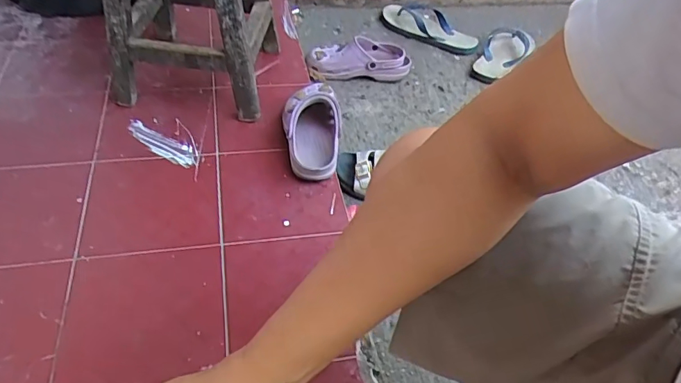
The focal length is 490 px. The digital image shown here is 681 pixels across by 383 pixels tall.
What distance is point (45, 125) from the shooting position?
37.69 inches

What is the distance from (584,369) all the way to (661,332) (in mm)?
58

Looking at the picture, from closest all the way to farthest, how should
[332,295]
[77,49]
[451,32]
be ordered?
[332,295], [77,49], [451,32]

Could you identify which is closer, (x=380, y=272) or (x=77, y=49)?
(x=380, y=272)

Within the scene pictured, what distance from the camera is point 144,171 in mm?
862

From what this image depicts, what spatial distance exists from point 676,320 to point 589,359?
0.07 m

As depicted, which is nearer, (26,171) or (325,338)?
(325,338)

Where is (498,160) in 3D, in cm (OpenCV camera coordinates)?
(10.2, -2.0, 31.4)

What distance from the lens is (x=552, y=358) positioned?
0.34 m

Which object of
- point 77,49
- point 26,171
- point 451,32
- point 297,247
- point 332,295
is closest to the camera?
point 332,295

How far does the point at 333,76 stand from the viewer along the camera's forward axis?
1.13 m

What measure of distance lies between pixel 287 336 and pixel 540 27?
1306mm

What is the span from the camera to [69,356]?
605mm

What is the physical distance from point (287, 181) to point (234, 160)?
11.5cm

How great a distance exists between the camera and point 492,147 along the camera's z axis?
1.023ft

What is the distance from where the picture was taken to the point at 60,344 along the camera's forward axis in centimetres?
61.6

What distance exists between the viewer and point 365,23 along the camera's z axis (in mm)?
1397

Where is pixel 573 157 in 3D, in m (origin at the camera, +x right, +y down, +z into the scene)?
(0.144, -0.021, 0.301)

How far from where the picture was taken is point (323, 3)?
142.2 centimetres

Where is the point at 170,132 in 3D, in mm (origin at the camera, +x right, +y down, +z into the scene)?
(-324, -112, 928)

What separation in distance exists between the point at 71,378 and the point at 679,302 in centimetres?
62.9

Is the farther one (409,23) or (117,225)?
(409,23)

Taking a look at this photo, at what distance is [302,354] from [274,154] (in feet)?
1.93
